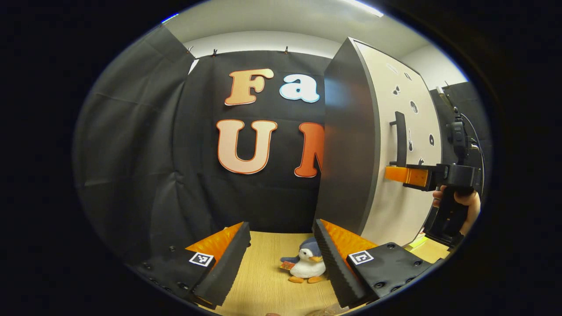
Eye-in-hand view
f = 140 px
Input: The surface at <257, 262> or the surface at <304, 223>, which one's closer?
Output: surface at <257, 262>
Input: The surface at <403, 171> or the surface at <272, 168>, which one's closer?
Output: surface at <403, 171>
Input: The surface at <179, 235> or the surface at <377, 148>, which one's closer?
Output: surface at <377, 148>
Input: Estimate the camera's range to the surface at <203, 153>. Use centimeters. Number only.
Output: 69.3
